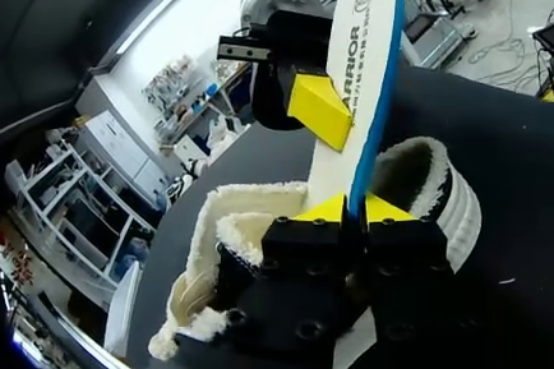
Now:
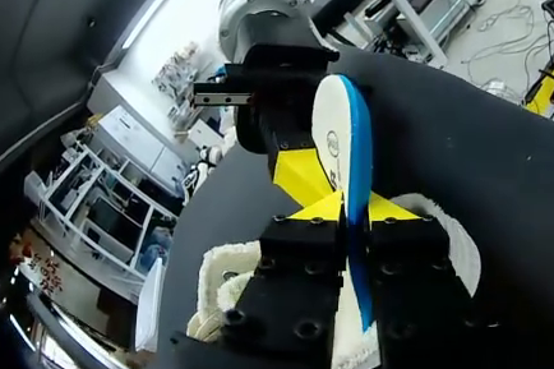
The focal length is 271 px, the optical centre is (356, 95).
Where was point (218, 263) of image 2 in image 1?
[223, 203]
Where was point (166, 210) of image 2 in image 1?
[145, 221]
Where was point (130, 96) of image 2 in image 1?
[119, 103]
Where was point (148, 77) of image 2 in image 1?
[139, 86]
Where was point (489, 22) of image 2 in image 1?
[480, 54]
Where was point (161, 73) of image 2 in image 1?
[151, 84]
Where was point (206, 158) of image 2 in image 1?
[191, 170]
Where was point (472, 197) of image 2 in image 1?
[475, 165]
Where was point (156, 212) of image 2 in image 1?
[135, 223]
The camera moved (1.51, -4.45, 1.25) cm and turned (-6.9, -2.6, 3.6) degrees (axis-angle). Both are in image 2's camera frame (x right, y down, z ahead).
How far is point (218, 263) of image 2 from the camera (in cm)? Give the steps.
In image 1: (223, 203)
Lens distortion: too large to triangulate
Depth ≈ 10.8 cm
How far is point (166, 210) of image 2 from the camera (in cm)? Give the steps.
In image 1: (145, 221)
Lens distortion: too large to triangulate
Depth ≈ 261.2 cm
